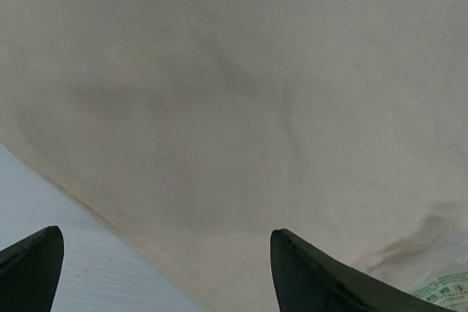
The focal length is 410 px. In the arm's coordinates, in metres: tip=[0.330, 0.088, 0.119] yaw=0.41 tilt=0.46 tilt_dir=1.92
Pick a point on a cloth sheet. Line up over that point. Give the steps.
Cloth sheet: pixel (221, 89)
Where the gripper would land: (169, 148)
Offset right in the picture ~ 0.028 m
Offset up in the picture ~ 0.035 m
Picture right, in the arm's axes = (cos(yaw), sin(yaw)) = (cos(0.41), sin(0.41)) = (0.917, 0.399)
Picture up, in the arm's axes = (-sin(yaw), cos(yaw)) = (-0.399, 0.917)
Move = offset right * picture right + offset up * picture up = 0.028 * (0.917, 0.399) + 0.035 * (-0.399, 0.917) = (0.012, 0.043) m
Goal = tip + move = (0.330, 0.088) + (0.012, 0.043) = (0.342, 0.131) m
Length of the move = sqrt(0.012**2 + 0.043**2) = 0.045 m
Lined up before moving (within 0.02 m)? 0.045 >= 0.02, so no
